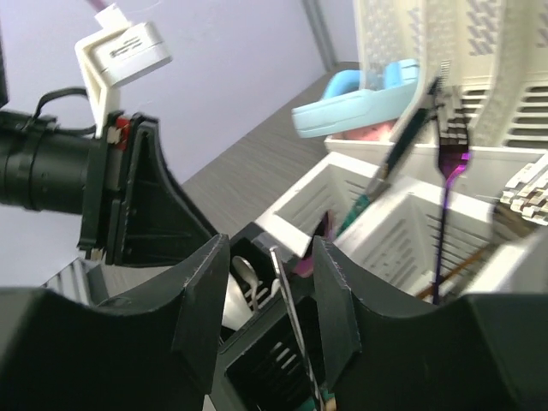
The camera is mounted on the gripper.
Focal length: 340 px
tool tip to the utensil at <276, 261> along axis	3.2 centimeters
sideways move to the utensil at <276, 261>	right: 0.4 centimeters
